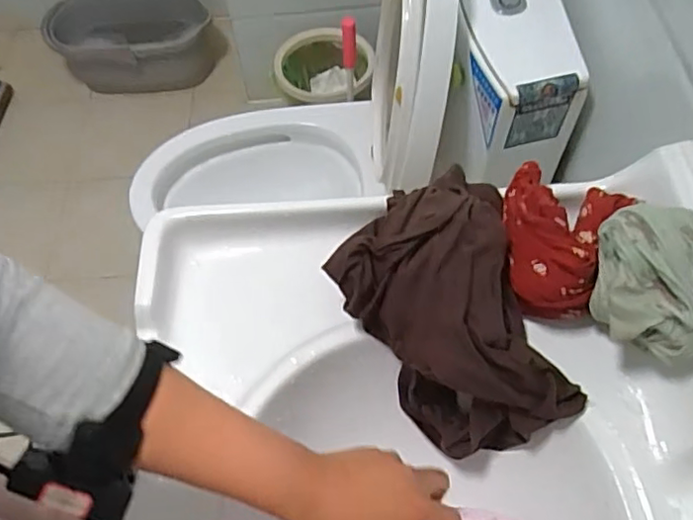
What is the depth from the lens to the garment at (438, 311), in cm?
53.4
